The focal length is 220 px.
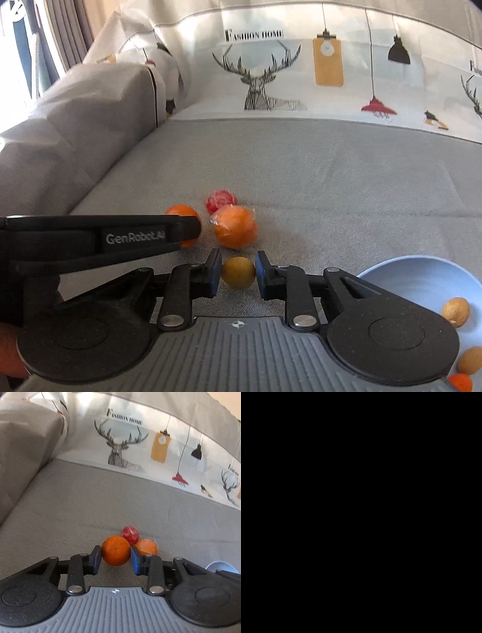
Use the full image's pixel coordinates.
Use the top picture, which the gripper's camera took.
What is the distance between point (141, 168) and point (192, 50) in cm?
30.9

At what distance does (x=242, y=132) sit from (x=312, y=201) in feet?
0.601

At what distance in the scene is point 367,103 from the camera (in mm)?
371

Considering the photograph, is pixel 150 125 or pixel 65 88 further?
pixel 150 125

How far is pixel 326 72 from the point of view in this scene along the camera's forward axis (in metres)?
0.387

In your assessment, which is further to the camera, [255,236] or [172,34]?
[172,34]

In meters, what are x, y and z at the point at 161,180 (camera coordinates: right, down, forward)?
(-0.105, -0.030, 0.295)

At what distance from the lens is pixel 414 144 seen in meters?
0.274

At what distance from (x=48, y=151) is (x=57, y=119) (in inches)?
1.80

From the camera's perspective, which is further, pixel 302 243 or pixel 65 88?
pixel 65 88

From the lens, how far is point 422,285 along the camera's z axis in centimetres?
13.1

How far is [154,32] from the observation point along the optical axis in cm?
40.1

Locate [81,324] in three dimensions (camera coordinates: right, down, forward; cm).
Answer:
(-4.6, 3.5, 4.6)

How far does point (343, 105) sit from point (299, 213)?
288 mm

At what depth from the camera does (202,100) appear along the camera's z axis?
47.2 cm

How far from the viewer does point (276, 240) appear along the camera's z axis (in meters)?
0.207

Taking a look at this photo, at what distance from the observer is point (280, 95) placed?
0.418 meters
